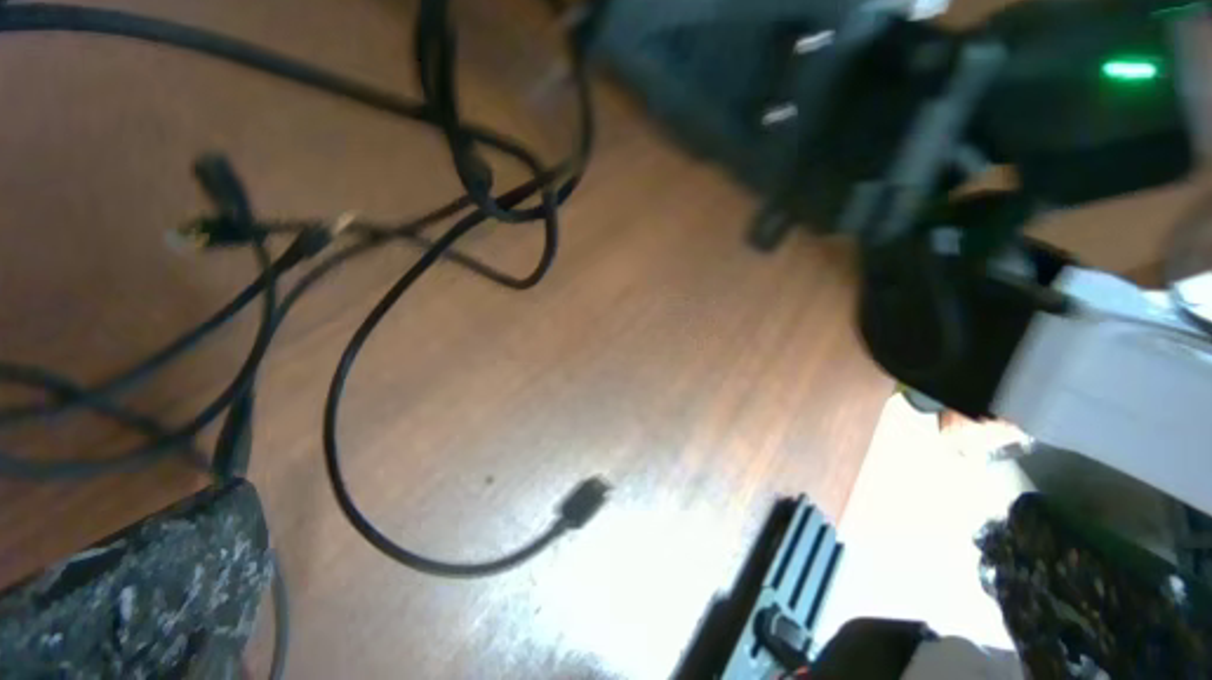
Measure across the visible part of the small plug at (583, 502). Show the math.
True size ≈ 3.8 cm
Opposite edges: (563, 523), (603, 483)
Size in pixels = √((603 − 563)² + (523 − 483)²) = 57 px
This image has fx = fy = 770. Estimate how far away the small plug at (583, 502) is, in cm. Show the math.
Depth = focal length × true size ÷ size in pixels = 770 × 3.8 ÷ 57 = 51.3 cm
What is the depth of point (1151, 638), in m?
0.070
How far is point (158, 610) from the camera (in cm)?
7.3
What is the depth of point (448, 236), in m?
0.536
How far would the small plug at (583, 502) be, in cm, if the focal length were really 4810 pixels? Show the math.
Depth = focal length × true size ÷ size in pixels = 4810 × 3.8 ÷ 57 = 320.7 cm
